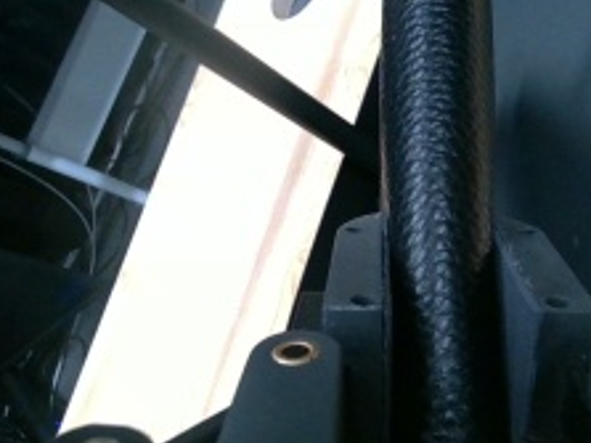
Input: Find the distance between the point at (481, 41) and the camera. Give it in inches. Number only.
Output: 4.4
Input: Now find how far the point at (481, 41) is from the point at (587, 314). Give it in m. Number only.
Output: 0.064
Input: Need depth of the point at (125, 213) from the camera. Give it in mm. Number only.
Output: 1686
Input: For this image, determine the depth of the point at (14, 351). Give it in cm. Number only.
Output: 172.6
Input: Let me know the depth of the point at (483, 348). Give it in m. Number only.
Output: 0.087
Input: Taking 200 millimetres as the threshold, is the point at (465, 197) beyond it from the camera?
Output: No
